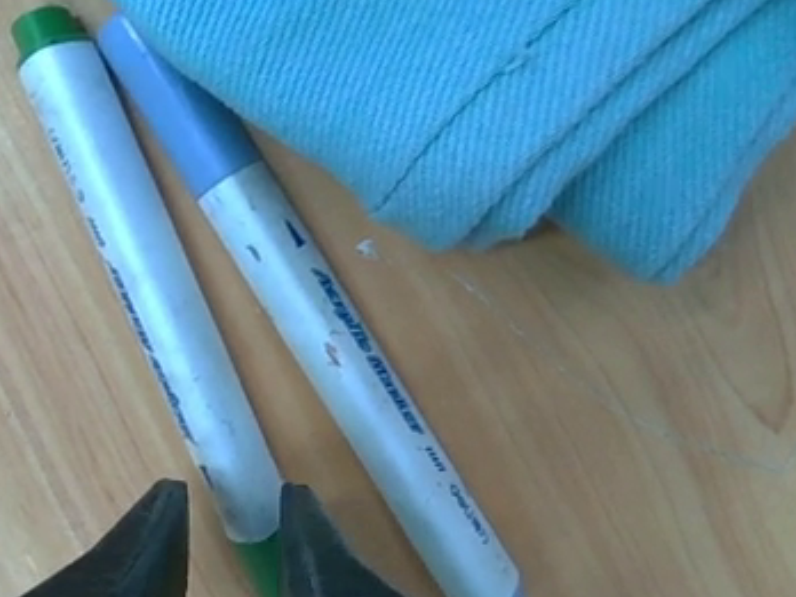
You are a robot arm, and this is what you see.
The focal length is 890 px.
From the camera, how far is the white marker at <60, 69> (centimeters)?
~13.6 centimeters
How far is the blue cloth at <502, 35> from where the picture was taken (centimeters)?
~11.7 centimeters
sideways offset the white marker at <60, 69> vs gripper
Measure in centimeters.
2.6 centimeters left
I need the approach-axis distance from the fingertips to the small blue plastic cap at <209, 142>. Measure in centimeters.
~3.7 centimeters
